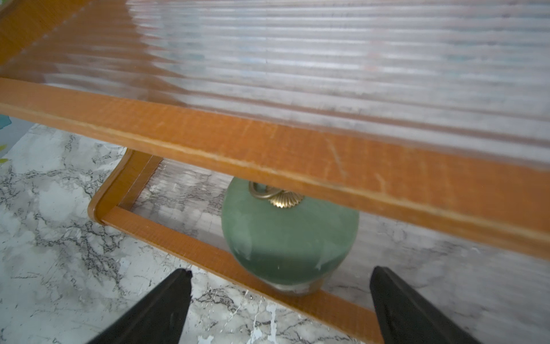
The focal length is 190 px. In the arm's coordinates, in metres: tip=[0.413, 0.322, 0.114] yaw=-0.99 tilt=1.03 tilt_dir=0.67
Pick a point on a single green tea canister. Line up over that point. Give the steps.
Single green tea canister: pixel (288, 235)
Spot straight below the gripper: (286, 282)
Offset right in the image ≈ 0.002 m
Offset up in the image ≈ 0.018 m
Image right, in the arm's axes = (cos(yaw), sin(yaw)) = (cos(-0.99), sin(-0.99)) = (0.549, -0.836)
Image up, in the arm's axes = (-sin(yaw), cos(yaw)) = (0.836, 0.549)
Move = offset right · image right + offset up · image up = 0.002 · (0.549, -0.836) + 0.018 · (0.836, 0.549) = (0.016, 0.008) m
Target = tip + move = (0.413, 0.322) + (0.016, 0.008) = (0.429, 0.330) m
Distance to move = √(0.016² + 0.008²) = 0.018 m
Lined up to begin with (within 0.02 m)? 0.018 < 0.02, so yes
